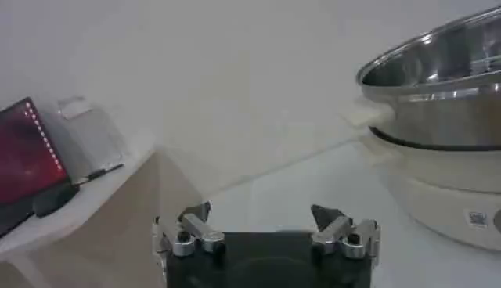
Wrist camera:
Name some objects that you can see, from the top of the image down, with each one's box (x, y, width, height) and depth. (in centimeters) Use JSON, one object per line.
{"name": "white electric cooker", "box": [340, 6, 161, 244], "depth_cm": 26.3}
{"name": "stainless steel steamer pot", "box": [356, 7, 145, 144], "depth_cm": 23.7}
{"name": "black pen", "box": [76, 164, 48, 21], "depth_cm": 64.4}

